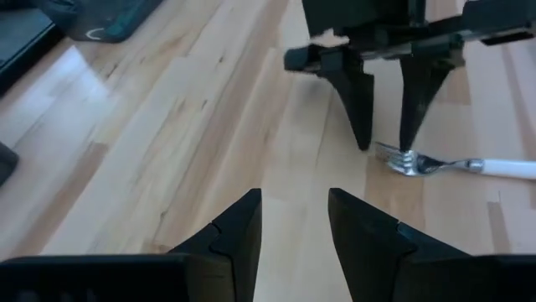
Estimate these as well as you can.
Q: Which side of the fingers is the silver fork on, and how far over? (Unit: cm) No need to be exact. Answer in JSON. Use signs: + is right.
A: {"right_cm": 11}
Q: Tell me how far into the scene the silver fork sits, measured from the camera. (Unit: cm) No need to be exact. Answer in JSON.
A: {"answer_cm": 22}
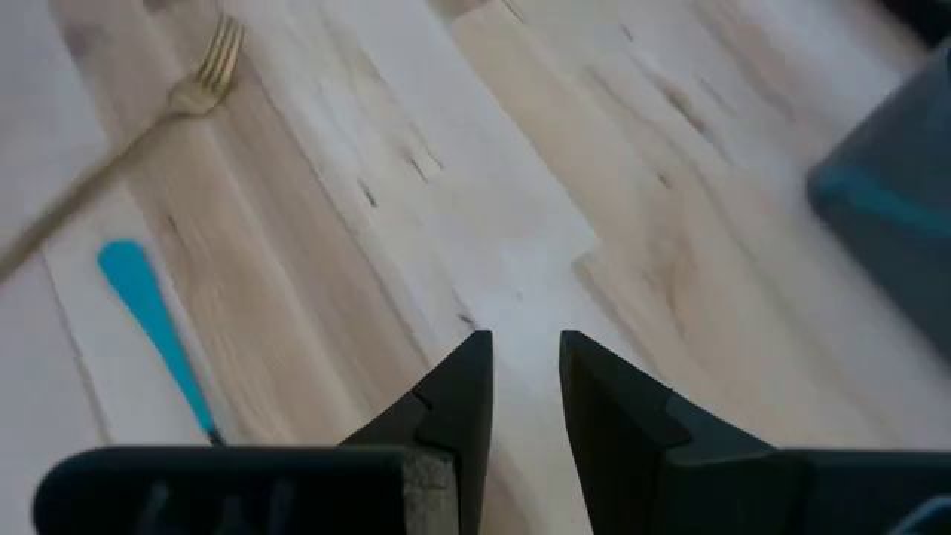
Q: Which side of the fingers is the turquoise handle located at 124,262 on, and how far over? (Unit: cm) No need to be exact. Answer in JSON. Count right as positive.
A: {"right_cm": -17}
Q: Tell me how far into the scene the turquoise handle located at 124,262 sits, measured from the camera. (Unit: cm) No need to be exact. Answer in JSON.
A: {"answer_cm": 21}
